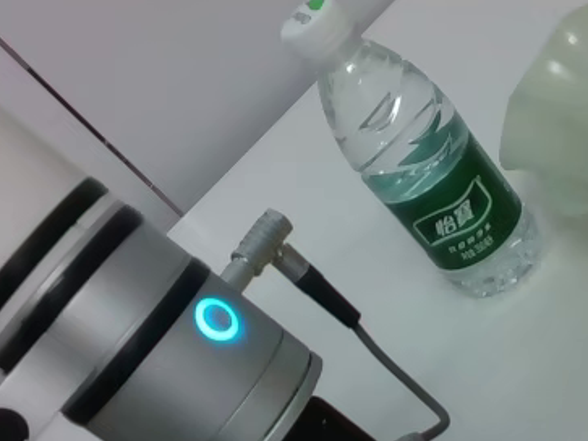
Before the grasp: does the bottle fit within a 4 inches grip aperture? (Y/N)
Y.
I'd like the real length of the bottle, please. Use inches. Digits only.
7.1
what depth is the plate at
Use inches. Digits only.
21.3
